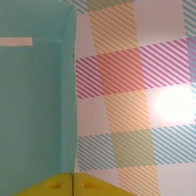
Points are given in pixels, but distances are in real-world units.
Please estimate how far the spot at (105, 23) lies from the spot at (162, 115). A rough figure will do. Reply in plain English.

From the spot at (105, 23) to the spot at (162, 115) it is 23 cm.

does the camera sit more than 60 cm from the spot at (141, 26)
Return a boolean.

false

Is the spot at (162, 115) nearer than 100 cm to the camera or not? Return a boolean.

true

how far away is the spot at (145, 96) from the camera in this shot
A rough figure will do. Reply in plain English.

From where the picture was taken, the spot at (145, 96) is about 52 cm away.

